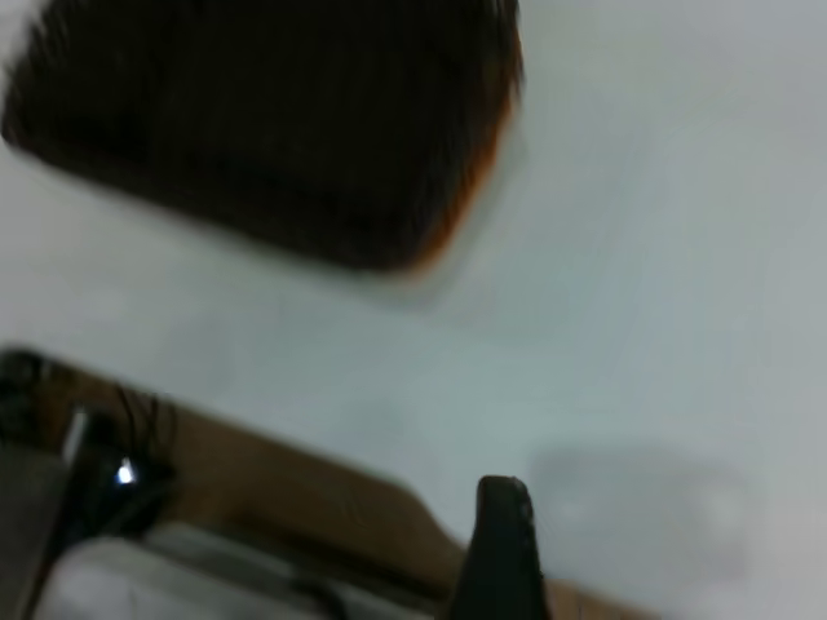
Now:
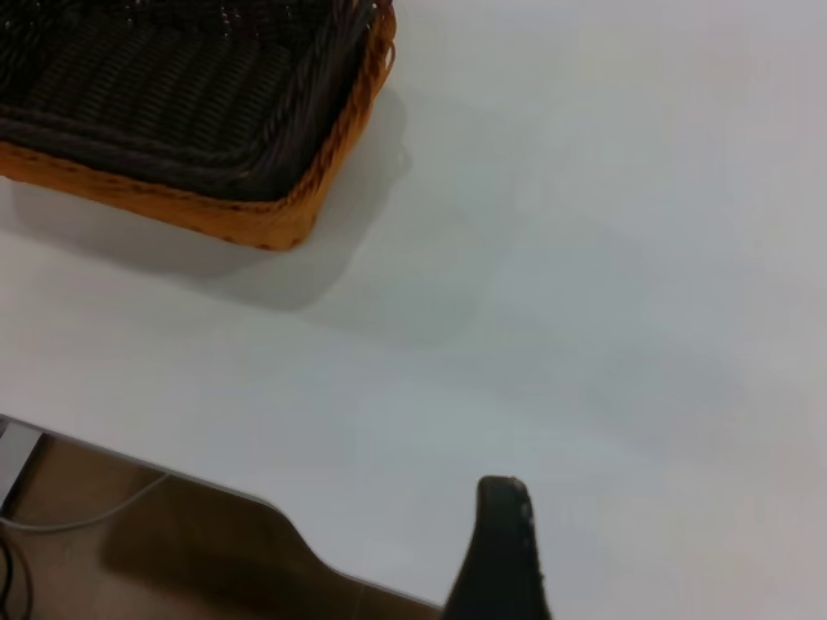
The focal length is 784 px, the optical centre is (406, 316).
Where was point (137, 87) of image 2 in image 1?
[271, 85]
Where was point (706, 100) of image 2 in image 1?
out of view
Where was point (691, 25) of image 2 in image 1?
out of view
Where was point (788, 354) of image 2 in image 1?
out of view
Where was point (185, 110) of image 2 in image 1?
[317, 110]
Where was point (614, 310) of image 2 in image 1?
[727, 320]
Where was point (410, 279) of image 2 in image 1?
[532, 285]
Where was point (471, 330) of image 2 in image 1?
[588, 337]
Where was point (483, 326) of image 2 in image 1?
[600, 333]
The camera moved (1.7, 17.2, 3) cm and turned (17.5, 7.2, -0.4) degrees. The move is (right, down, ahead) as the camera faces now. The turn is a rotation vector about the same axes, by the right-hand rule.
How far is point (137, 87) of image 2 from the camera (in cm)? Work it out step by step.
In image 1: (271, 85)
Lens distortion: small
With the camera's turn undone = (271, 85) rotated by (-17.5, -7.2, 0.4) degrees = (175, 327)
Disparity in y = 327 - 87 = 240 px
Pixels from centre = 327 - 316 = 11 px
Depth = (focal length * move down - pixels from centre * move ahead) / disparity = (784 * 17.2 - 11 * 3) / 240 = (13484.8 - 33) / 240 = 13451.8 / 240 = 56.0 cm
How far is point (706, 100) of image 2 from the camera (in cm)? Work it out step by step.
In image 1: out of view, so can't triangulate
Depth ~ 56.9 cm
